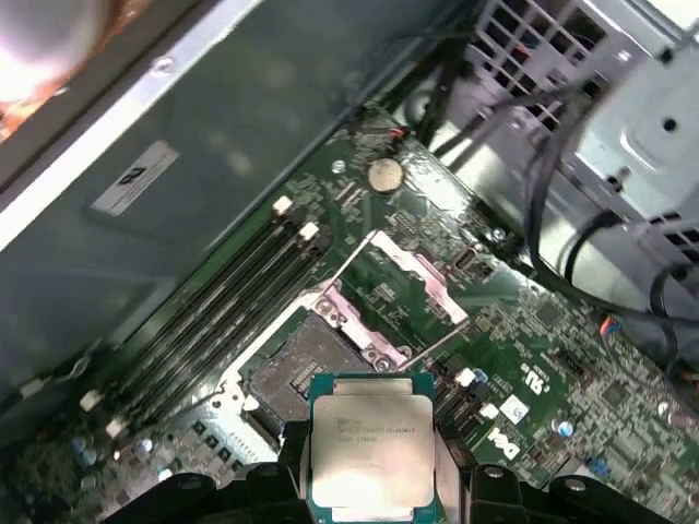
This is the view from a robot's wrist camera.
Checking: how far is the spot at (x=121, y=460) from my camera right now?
24.3 cm
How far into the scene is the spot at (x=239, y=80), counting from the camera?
14.6 cm
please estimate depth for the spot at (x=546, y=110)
25.0 cm
